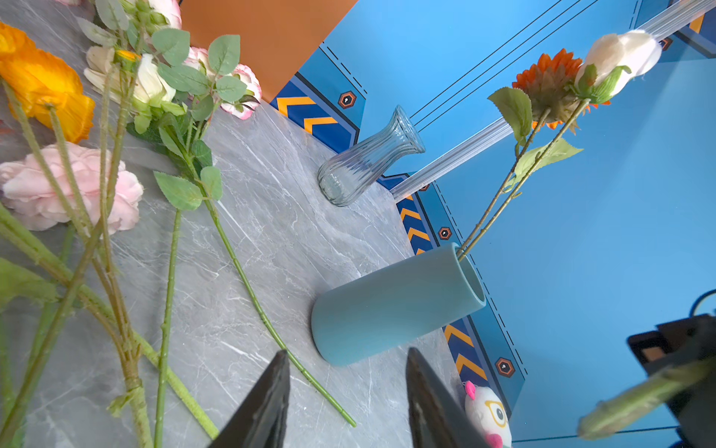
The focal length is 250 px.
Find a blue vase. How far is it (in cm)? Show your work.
Pixel: (386, 308)
Endpoints: (313, 338), (475, 272)
Apparent size = √((475 − 313)² + (338 − 272)²) = 175 px
Physical size ≈ 22.2 cm
Distance = focal length × physical size ÷ apparent size = 250 × 22.2 ÷ 175 = 31.7 cm
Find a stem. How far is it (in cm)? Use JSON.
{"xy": [177, 217], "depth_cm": 25.3}
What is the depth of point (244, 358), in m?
0.264
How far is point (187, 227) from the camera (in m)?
0.278
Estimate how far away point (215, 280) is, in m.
0.276
